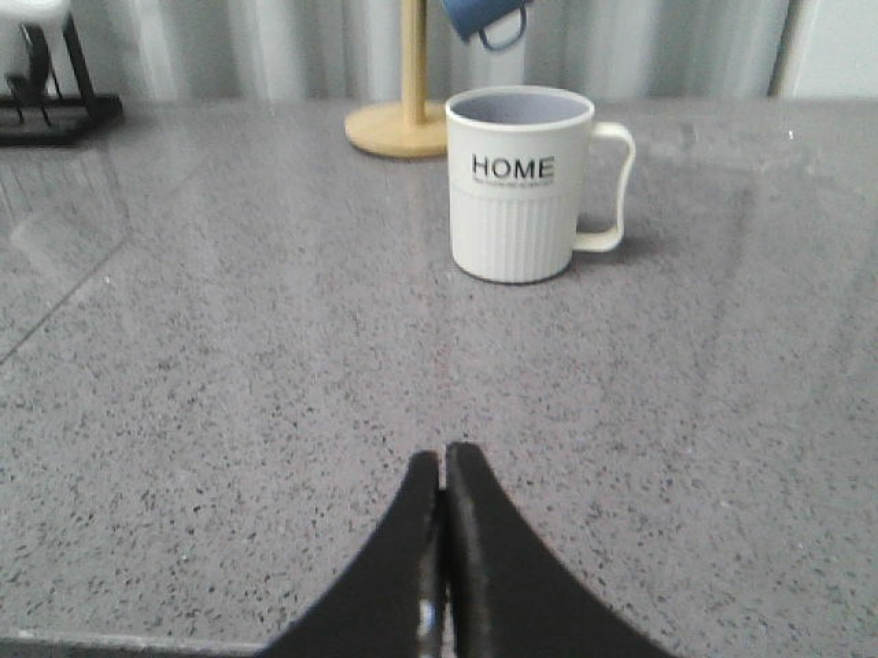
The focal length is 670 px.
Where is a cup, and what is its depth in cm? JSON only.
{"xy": [519, 140], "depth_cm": 35.8}
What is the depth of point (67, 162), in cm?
59.0
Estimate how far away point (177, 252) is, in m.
0.446
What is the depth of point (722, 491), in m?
0.273
